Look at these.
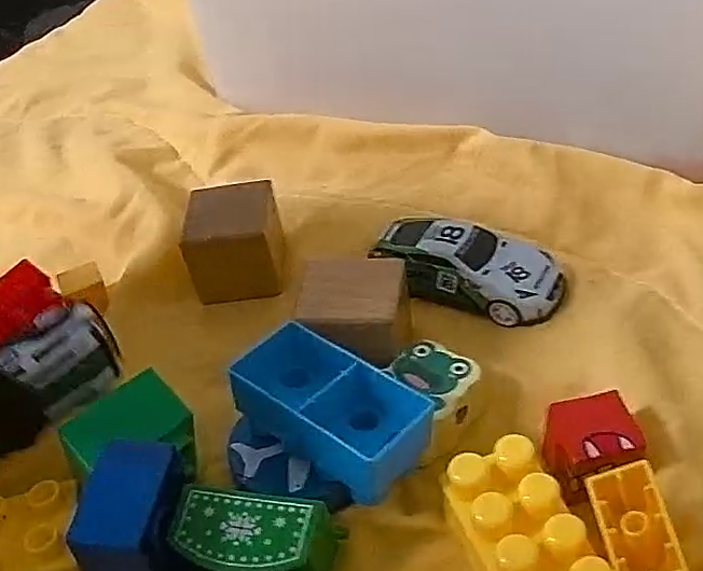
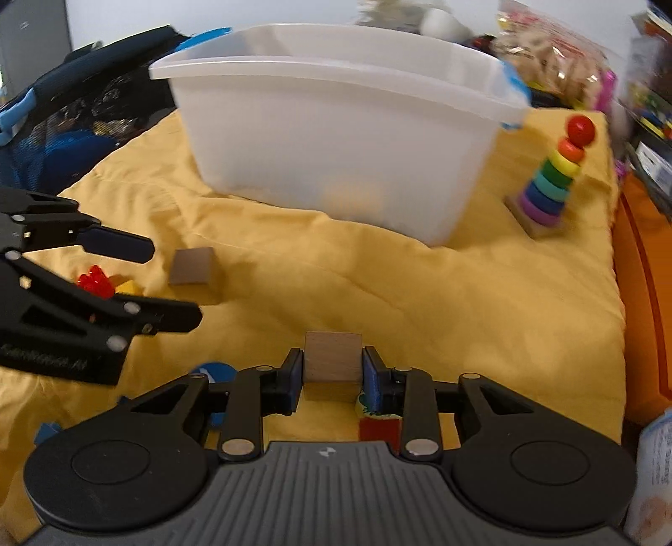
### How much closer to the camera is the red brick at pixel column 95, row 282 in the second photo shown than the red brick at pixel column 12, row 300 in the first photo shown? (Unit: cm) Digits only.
7.1

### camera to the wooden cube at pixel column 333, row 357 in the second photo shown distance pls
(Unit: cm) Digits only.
13.0

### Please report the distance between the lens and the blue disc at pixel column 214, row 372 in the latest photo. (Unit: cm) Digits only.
16.0

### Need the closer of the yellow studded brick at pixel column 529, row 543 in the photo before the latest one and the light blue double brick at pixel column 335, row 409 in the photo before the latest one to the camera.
yellow studded brick

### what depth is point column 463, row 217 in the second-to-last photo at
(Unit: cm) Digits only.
28.3

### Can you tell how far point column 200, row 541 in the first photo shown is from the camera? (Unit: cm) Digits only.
17.1

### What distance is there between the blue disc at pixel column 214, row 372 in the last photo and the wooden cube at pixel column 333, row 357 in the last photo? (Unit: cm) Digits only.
7.5

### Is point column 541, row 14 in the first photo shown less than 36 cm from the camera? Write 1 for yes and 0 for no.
1

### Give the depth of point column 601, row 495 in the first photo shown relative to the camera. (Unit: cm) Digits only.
17.2

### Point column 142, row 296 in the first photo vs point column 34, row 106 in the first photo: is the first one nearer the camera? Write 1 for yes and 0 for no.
1

